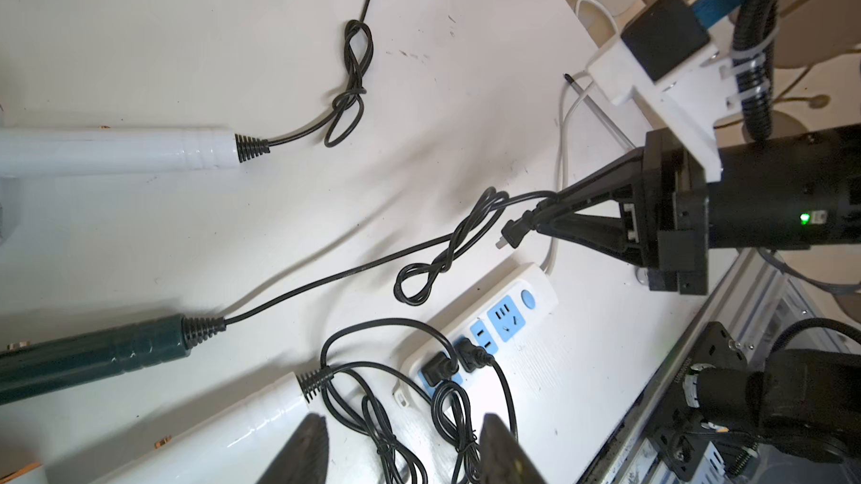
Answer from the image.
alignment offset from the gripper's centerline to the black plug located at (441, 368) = 3.2 centimetres to the right, 11.4 centimetres down.
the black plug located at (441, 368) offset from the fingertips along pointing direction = 13.2 centimetres.
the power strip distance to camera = 33.1 centimetres.
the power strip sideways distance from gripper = 12.3 centimetres to the right.
